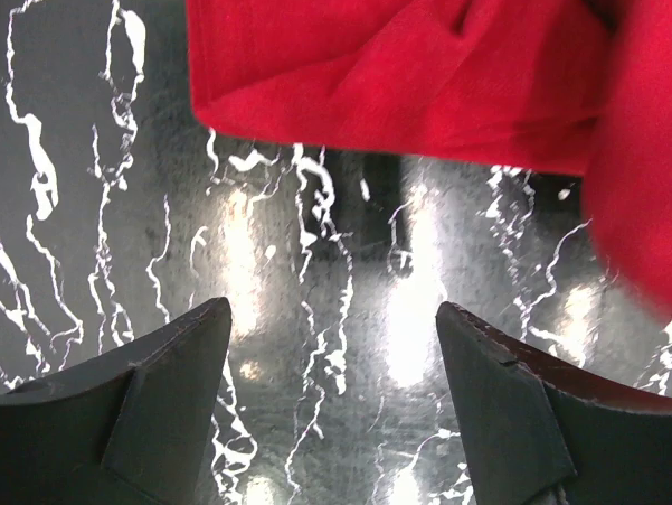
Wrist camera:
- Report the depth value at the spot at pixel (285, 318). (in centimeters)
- 24.1 centimeters
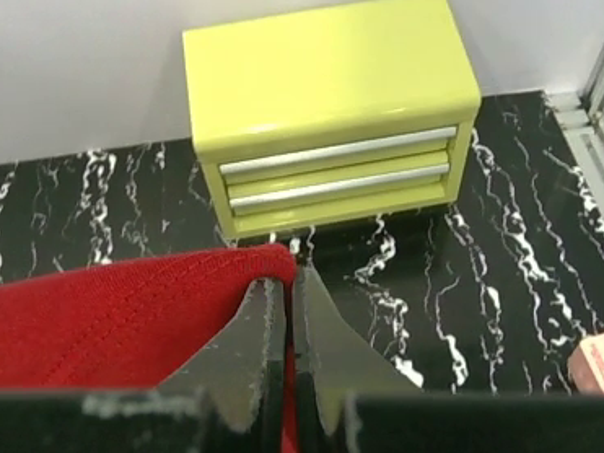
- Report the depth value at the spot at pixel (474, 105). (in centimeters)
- 60.5 centimeters
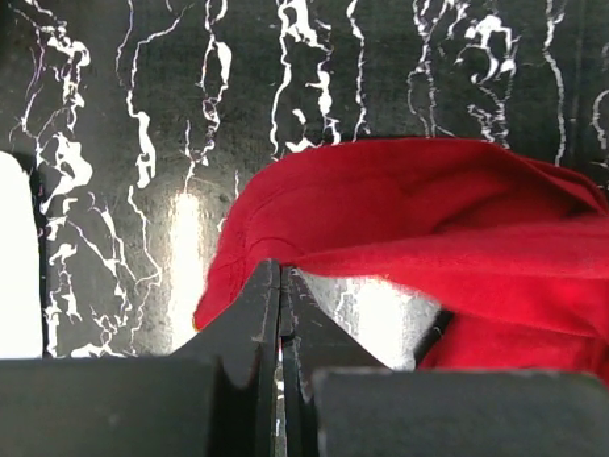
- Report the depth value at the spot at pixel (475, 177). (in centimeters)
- 33.9 centimeters
